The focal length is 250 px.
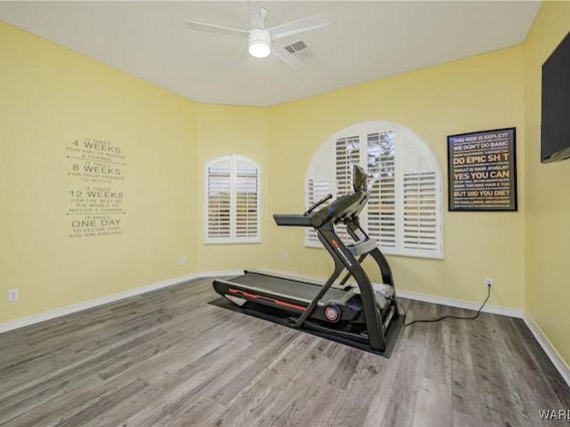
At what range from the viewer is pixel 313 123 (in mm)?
4142

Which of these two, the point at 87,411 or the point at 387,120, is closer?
the point at 87,411

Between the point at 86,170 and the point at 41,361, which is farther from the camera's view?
the point at 86,170

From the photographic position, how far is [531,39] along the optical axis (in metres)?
2.60

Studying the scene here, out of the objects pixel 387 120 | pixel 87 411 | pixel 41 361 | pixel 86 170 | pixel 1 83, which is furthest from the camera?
pixel 387 120

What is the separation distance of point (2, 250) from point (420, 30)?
183 inches

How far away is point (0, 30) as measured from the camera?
232 cm

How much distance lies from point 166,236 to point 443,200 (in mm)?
3851

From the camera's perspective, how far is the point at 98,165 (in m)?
3.04

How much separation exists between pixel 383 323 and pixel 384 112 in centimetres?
269

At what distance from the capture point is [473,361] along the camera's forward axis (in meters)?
2.03

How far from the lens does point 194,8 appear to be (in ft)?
7.38

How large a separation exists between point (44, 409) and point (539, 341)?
374 cm

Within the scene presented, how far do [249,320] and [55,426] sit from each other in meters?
1.64

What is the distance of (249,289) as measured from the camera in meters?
3.01

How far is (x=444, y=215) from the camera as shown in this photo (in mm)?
3197

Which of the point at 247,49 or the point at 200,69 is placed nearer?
the point at 247,49

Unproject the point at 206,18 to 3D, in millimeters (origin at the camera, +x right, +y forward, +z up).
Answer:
(-758, 2396, 1862)

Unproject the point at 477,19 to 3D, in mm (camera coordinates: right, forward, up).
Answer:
(1799, 2484, 1829)

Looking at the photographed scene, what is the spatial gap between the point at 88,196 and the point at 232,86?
2418 millimetres

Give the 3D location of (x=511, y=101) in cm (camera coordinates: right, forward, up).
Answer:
(244, 288, 122)

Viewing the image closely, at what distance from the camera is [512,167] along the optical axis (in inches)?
112

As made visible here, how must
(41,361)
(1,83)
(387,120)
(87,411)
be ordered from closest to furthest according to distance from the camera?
(87,411), (41,361), (1,83), (387,120)
